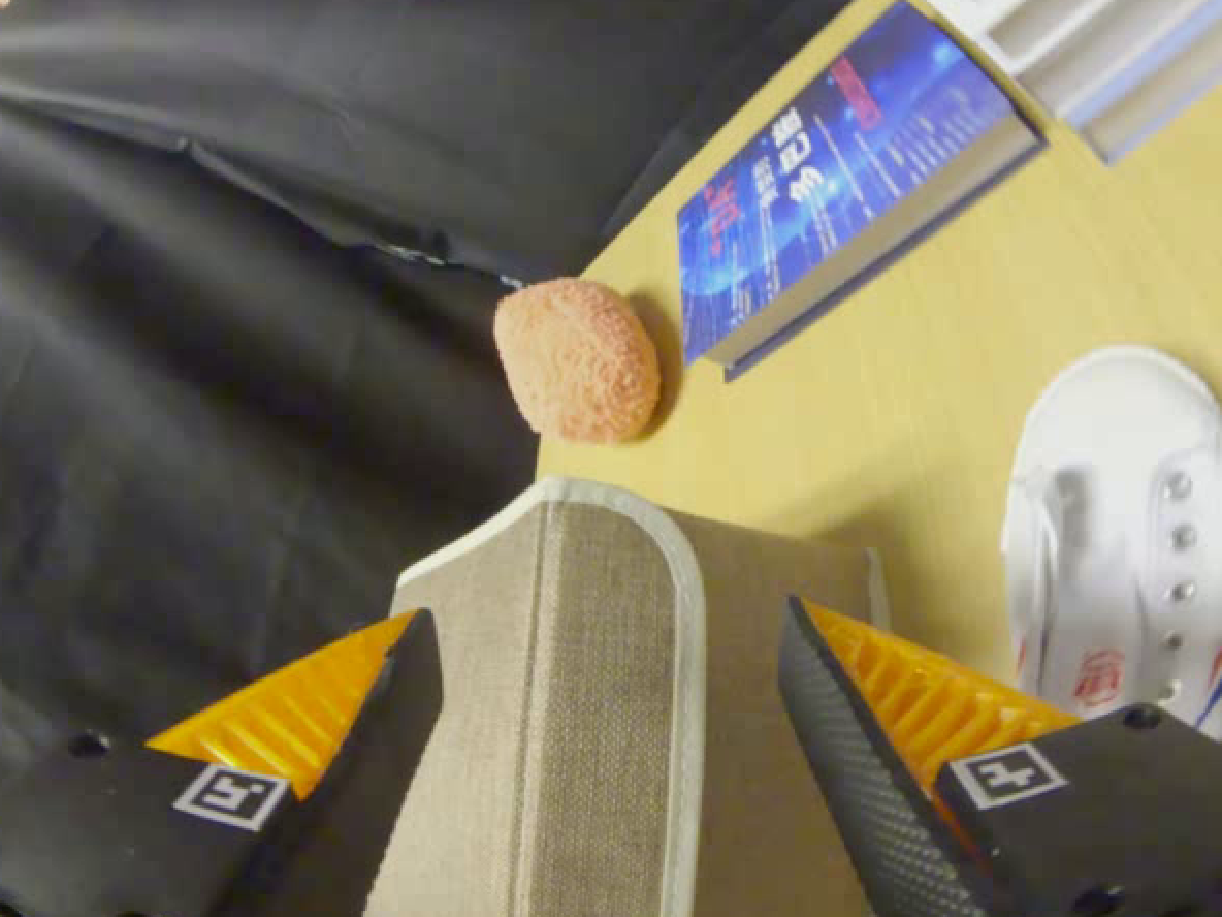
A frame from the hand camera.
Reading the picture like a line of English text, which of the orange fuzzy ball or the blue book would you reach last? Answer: the blue book
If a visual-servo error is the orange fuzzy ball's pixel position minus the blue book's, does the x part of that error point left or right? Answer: left
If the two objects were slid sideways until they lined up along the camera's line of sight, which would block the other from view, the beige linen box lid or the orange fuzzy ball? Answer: the beige linen box lid
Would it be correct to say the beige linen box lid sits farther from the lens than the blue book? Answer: no
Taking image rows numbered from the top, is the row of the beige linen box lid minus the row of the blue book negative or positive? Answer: positive
